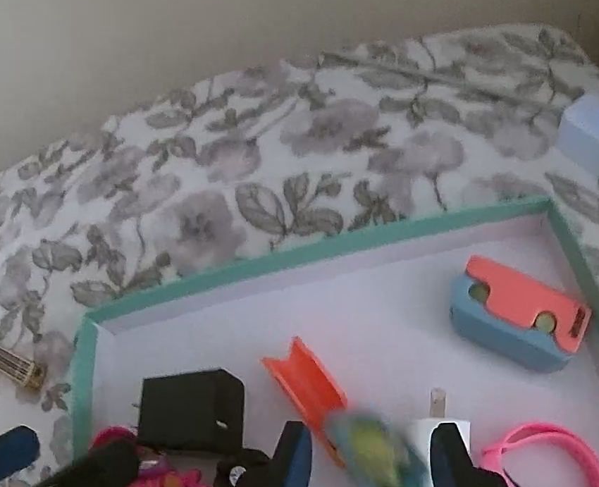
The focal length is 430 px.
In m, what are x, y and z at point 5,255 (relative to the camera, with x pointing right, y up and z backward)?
(-0.309, 0.003, -0.380)

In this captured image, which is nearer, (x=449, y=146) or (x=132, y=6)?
(x=449, y=146)

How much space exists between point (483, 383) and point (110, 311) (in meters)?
0.223

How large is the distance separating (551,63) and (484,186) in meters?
0.182

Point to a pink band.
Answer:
[557, 472]

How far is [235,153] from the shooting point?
0.343 m

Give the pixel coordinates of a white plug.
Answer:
(461, 435)

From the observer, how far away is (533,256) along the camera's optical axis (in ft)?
0.726

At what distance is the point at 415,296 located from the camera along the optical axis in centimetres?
22.8

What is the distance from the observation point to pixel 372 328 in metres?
0.225

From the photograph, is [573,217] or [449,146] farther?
[449,146]

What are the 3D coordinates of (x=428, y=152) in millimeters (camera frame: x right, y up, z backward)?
(87, 65, -288)

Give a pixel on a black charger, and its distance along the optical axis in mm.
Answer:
(194, 412), 195 mm

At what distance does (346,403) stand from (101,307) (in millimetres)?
163

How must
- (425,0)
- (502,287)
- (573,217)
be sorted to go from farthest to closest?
1. (425,0)
2. (573,217)
3. (502,287)

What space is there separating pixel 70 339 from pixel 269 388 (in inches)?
6.76

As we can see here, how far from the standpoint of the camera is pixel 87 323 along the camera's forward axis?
0.830ft

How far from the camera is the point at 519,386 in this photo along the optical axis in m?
0.185

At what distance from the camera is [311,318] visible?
23.8 cm

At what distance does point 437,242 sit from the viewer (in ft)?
0.770
